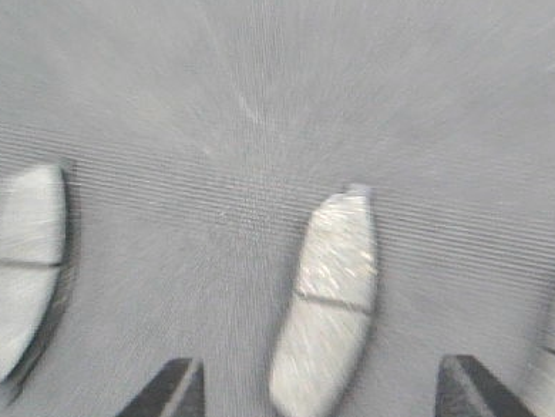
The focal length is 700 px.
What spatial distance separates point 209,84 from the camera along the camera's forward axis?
37.4cm

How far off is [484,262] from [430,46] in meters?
0.12

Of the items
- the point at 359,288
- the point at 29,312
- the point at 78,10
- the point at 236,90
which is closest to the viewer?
the point at 359,288

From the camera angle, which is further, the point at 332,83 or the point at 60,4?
the point at 60,4

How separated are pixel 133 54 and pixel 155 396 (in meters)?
0.31

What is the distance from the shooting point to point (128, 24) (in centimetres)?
39.4

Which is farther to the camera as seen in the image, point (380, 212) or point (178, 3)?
point (178, 3)

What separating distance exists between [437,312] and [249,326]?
8.7cm

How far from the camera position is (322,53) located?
1.208 ft

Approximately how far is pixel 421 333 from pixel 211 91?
164 mm

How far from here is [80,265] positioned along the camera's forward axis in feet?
1.16

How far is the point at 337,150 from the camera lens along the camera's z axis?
0.35 m

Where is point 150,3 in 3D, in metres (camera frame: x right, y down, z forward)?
(-0.069, -0.112, 0.396)

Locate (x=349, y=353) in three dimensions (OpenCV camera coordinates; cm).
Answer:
(3.3, 6.6, 31.7)

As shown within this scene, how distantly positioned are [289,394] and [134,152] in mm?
147

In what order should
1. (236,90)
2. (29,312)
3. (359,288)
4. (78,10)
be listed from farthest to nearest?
(78,10), (236,90), (29,312), (359,288)

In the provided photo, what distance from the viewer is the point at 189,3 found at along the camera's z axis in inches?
15.41

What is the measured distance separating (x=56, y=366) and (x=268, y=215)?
0.12 m

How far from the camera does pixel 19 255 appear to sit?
358 millimetres

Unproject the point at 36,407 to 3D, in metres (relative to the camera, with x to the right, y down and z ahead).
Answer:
(-0.113, 0.094, 0.337)

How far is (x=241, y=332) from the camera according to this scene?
0.33 m

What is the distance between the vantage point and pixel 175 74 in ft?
1.25

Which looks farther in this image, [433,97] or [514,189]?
[433,97]
